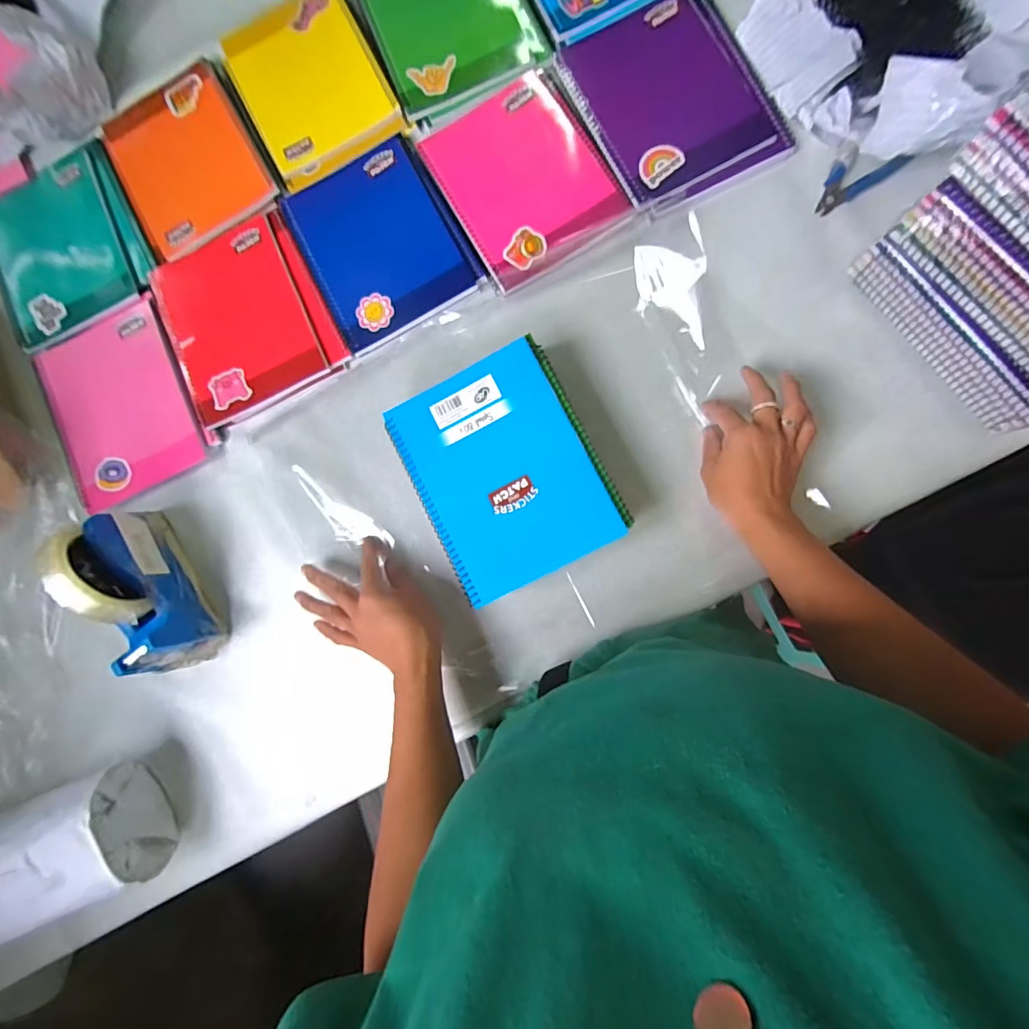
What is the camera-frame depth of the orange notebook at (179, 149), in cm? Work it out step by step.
Opposite edges: (151, 93), (222, 231)
Physical size parallel to the image plane ≈ 17.6 cm
Apparent size = √((222 − 151)² + (231 − 93)²) = 155 px
Focal length ≈ 480 px
Depth = focal length × physical size ÷ apparent size = 480 × 17.6 ÷ 155 = 54.5 cm
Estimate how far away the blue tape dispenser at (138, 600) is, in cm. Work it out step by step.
Opposite edges: (88, 517), (172, 670)
Physical size parallel to the image plane ≈ 16.7 cm
Apparent size = √((172 − 88)² + (670 − 517)²) = 175 px
Depth = focal length × physical size ÷ apparent size = 480 × 16.7 ÷ 175 = 45.8 cm
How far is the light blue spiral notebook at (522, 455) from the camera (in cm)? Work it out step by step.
Opposite edges: (453, 375), (559, 569)
Physical size parallel to the image plane ≈ 19.6 cm
Apparent size = √((559 − 453)² + (569 − 375)²) = 221 px
Depth = focal length × physical size ÷ apparent size = 480 × 19.6 ÷ 221 = 42.6 cm
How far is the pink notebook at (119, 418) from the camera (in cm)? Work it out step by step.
Opposite edges: (91, 323), (150, 490)
Physical size parallel to the image plane ≈ 19.4 cm
Apparent size = √((150 − 91)² + (490 − 323)²) = 177 px
Depth = focal length × physical size ÷ apparent size = 480 × 19.4 ÷ 177 = 52.6 cm
